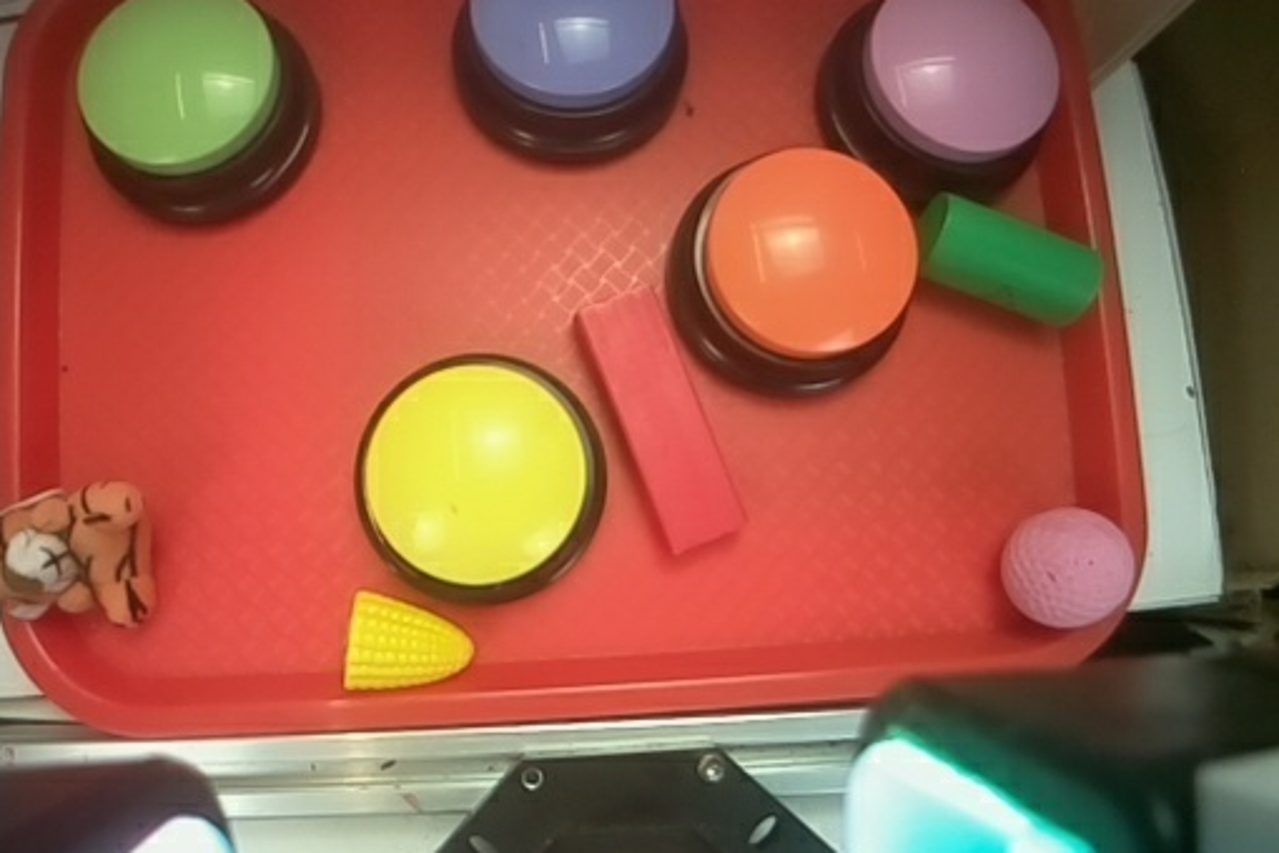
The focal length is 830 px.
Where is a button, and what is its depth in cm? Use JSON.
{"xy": [806, 257], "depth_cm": 26.2}
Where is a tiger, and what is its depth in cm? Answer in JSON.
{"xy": [68, 553], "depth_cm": 26.1}
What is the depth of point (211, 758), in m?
0.281
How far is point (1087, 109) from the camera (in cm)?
28.8
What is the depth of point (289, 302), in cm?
29.5
